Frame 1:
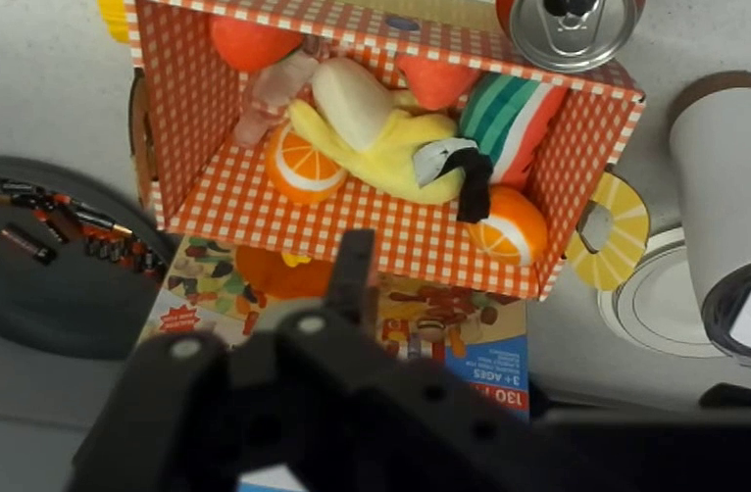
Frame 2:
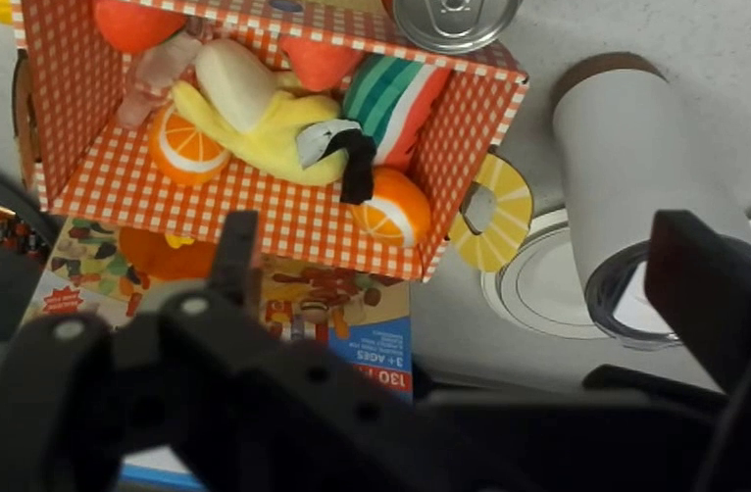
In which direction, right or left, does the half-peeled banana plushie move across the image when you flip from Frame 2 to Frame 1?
Right

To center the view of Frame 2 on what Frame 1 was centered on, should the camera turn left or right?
Left

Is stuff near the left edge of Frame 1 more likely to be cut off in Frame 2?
Yes

